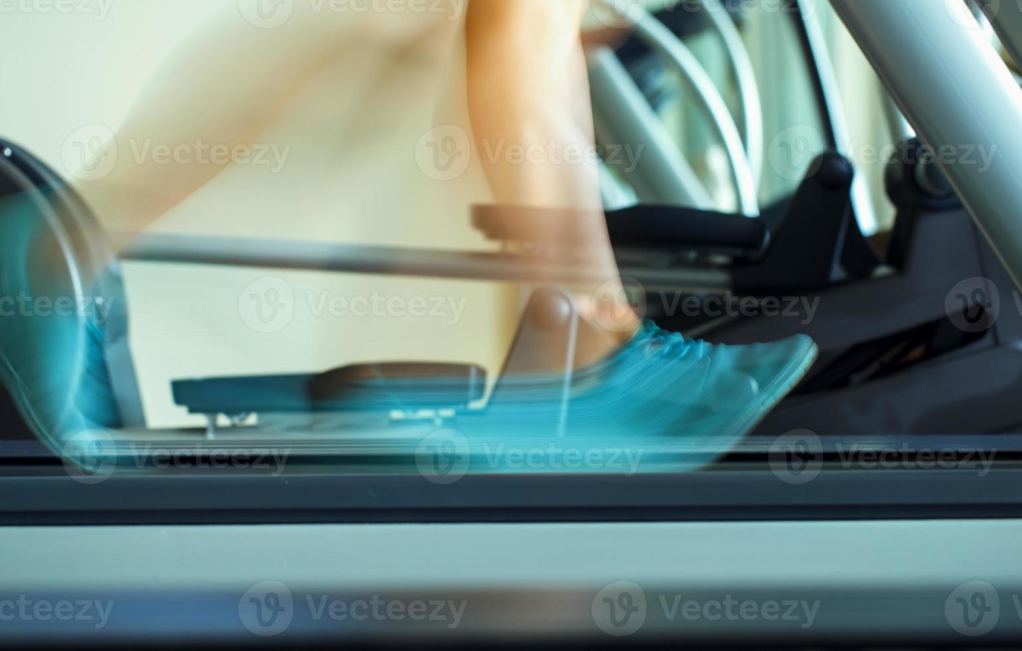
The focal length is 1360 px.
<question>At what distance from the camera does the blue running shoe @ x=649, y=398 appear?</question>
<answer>98.8 centimetres.</answer>
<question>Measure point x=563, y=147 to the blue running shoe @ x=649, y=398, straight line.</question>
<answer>26.1 centimetres.</answer>
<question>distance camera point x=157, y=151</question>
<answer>111.1 centimetres.</answer>
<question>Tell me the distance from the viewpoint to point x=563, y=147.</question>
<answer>114.3 centimetres.</answer>
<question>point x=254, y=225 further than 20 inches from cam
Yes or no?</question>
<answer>Yes.</answer>
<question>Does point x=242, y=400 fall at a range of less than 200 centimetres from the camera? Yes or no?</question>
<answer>Yes.</answer>
